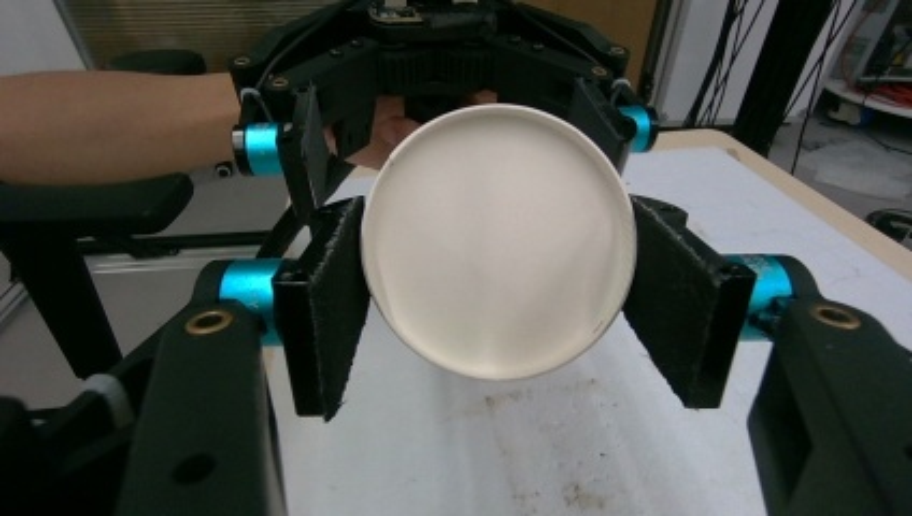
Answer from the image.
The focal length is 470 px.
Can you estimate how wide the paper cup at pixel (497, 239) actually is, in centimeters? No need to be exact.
I'd say 5 cm.

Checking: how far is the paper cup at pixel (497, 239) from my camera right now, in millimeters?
Roughly 97 mm.

